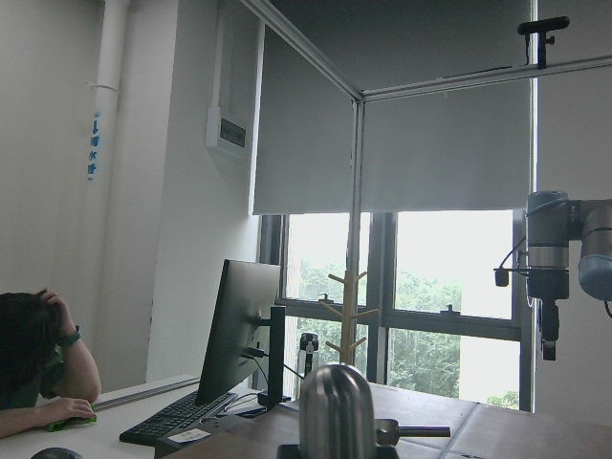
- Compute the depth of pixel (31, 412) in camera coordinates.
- Approx. 3.6 ft
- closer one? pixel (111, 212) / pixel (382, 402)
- Pixel (382, 402)
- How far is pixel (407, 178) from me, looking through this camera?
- Approx. 8.6 ft
